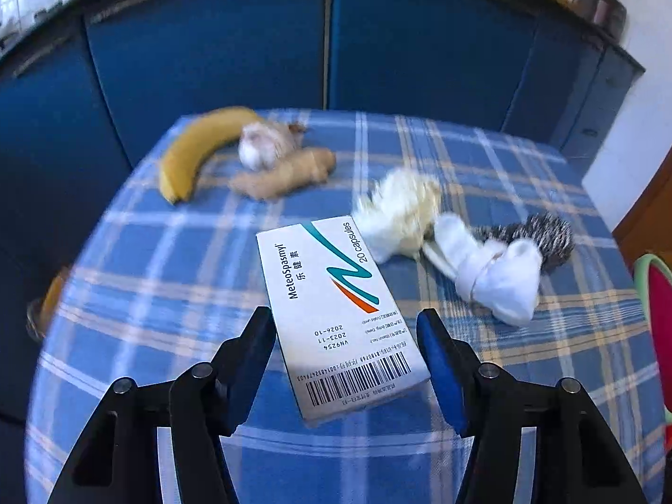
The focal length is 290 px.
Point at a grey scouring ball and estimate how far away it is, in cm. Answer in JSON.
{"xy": [546, 239], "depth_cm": 18.2}
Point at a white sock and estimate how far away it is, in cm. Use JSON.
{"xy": [492, 273], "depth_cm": 15.1}
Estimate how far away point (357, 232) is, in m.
0.143
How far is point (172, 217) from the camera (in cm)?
21.8
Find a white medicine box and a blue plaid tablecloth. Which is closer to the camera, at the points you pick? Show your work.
White medicine box: at (339, 311), depth ≈ 11.1 cm
Blue plaid tablecloth: at (167, 273), depth ≈ 18.4 cm
Comparison: 11.1 < 18.4
Closer to the camera: white medicine box
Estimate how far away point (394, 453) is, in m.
0.123
